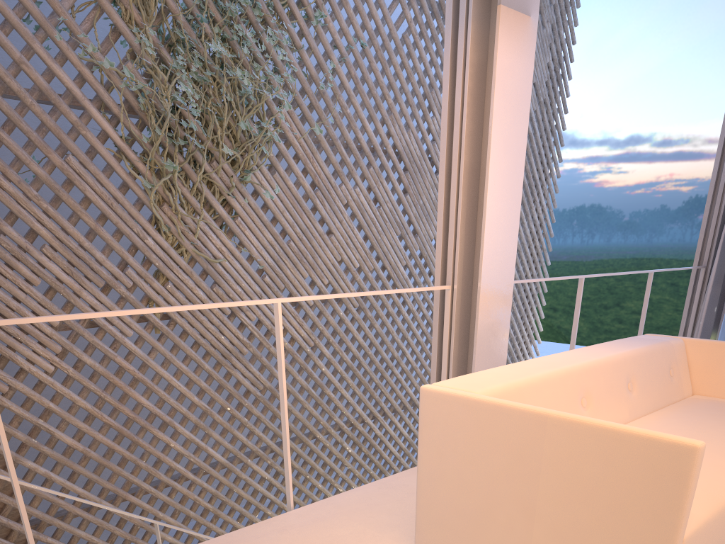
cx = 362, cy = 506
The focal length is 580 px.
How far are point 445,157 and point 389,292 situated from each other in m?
0.39

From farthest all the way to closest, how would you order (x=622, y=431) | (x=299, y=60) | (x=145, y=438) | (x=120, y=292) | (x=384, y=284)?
1. (x=145, y=438)
2. (x=384, y=284)
3. (x=299, y=60)
4. (x=120, y=292)
5. (x=622, y=431)

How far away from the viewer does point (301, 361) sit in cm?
321

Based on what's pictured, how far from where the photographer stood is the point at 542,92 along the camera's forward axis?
4.32m

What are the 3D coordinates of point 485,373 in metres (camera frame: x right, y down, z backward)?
(0.25, -0.27, -1.17)

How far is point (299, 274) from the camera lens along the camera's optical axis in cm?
304

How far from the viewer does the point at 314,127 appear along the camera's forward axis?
281cm

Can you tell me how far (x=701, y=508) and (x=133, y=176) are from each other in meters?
2.44

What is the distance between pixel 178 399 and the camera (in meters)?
2.77

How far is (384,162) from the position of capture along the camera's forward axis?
3294 mm

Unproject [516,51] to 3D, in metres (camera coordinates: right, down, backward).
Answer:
(0.36, -1.05, -1.35)

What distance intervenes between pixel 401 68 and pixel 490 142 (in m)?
2.48

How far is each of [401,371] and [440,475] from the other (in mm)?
3053

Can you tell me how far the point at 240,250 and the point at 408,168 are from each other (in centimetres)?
133

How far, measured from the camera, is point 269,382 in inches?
122

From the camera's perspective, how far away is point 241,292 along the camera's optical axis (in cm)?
280

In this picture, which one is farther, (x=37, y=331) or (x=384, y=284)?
(x=384, y=284)

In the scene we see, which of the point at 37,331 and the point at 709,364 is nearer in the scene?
the point at 709,364

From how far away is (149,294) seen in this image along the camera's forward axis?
2467 millimetres

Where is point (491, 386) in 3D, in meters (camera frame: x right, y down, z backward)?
(0.24, -0.22, -1.07)

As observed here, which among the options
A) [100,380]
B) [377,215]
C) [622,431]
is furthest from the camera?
[100,380]

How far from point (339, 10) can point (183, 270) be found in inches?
59.7

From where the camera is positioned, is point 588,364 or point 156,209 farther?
point 156,209
